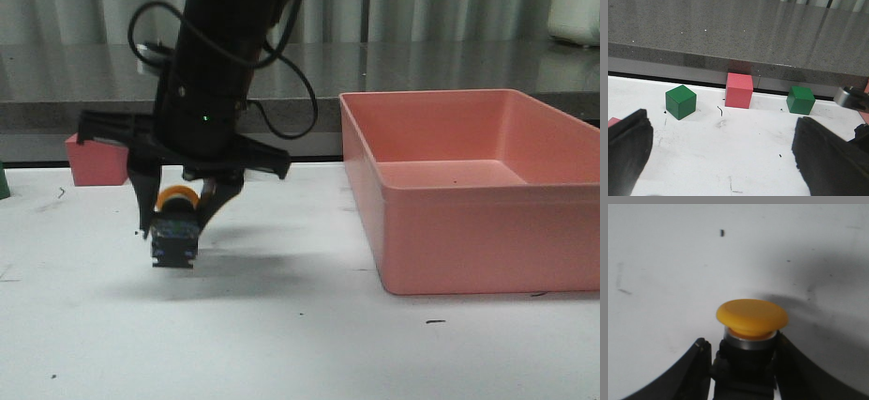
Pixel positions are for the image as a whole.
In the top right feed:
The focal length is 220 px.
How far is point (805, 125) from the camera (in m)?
0.094
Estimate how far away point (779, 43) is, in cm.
65.6
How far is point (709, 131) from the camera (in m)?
0.464
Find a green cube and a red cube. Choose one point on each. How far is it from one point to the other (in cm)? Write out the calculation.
Green cube: pixel (680, 102), depth ~ 45.5 cm
Red cube: pixel (738, 89), depth ~ 50.3 cm
Offset in the image plane ~ 12.4 cm
Depth offset = 50.3 - 45.5 = 4.8 cm
Distance = sqrt(offset in the image plane**2 + depth offset**2) = sqrt(12.4**2 + 4.8**2) = 13.3 cm
